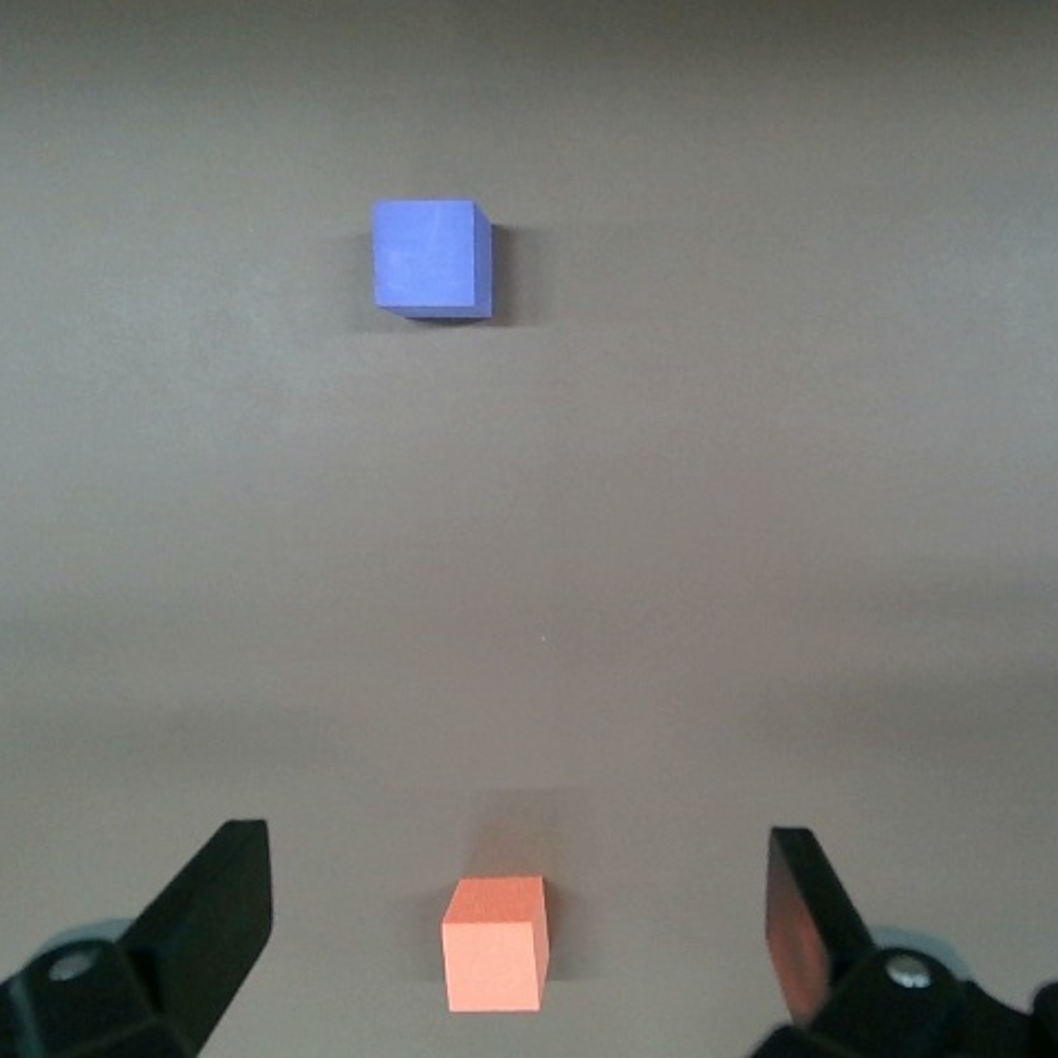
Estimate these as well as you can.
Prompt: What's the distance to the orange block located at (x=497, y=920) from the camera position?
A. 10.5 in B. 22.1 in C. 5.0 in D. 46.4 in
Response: B. 22.1 in

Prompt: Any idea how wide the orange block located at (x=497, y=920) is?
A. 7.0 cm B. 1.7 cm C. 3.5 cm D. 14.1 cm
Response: A. 7.0 cm

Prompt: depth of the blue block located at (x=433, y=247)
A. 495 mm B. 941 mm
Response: A. 495 mm

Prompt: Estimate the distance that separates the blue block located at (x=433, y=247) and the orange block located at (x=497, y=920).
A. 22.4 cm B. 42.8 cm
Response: B. 42.8 cm

